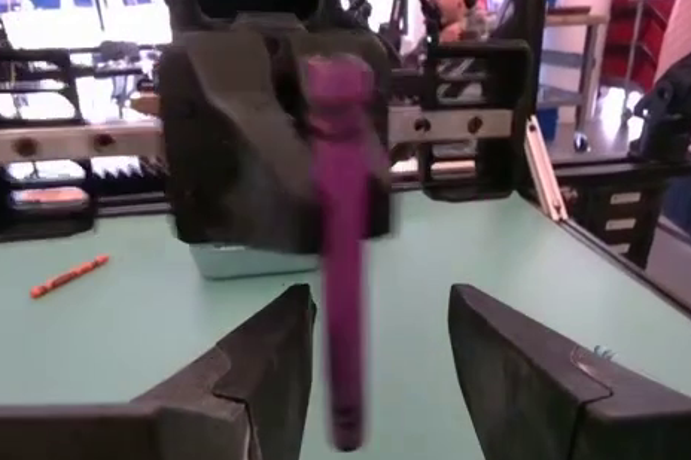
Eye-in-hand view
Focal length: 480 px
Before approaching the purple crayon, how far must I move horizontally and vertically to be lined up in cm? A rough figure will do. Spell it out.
left: one centimetre, then up: three centimetres
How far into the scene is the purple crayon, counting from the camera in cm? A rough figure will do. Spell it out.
nine centimetres
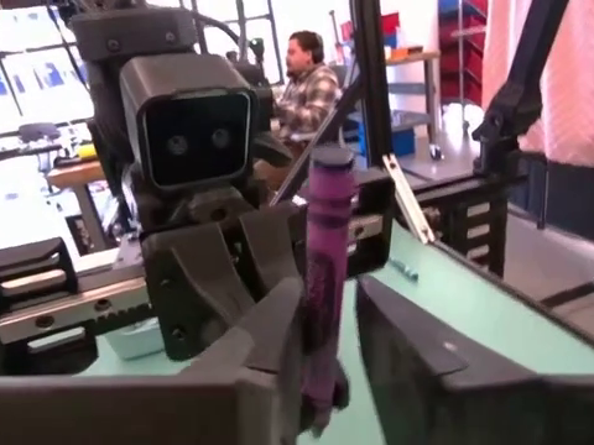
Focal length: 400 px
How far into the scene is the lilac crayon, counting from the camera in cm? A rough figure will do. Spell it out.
nine centimetres
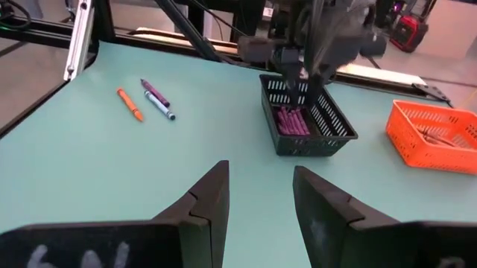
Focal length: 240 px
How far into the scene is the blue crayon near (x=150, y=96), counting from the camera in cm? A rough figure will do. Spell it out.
thirty-nine centimetres
